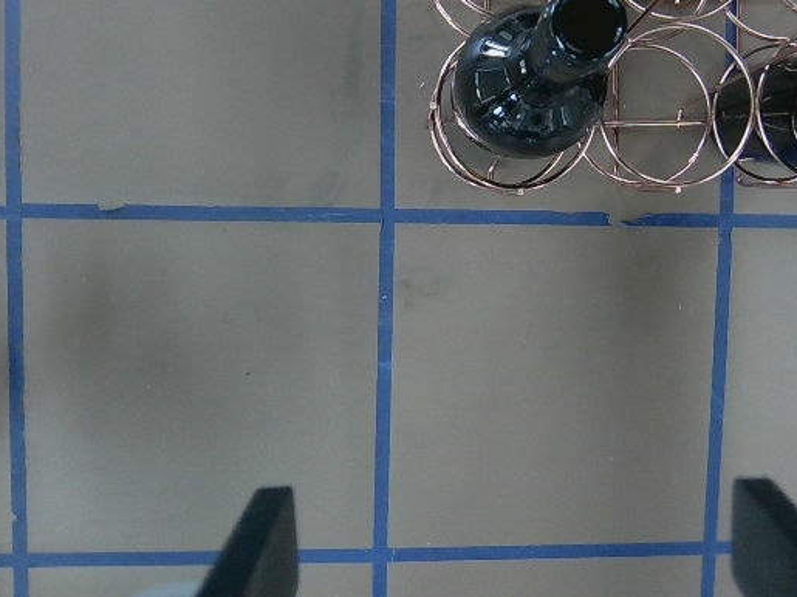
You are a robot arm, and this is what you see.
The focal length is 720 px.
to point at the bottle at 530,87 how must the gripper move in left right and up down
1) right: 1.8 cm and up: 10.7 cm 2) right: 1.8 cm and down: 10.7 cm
1

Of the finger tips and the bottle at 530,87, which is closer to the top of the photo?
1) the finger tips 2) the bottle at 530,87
2

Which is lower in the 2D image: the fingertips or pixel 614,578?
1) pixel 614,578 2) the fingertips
1

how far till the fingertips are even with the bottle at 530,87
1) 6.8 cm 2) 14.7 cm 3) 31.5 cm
2

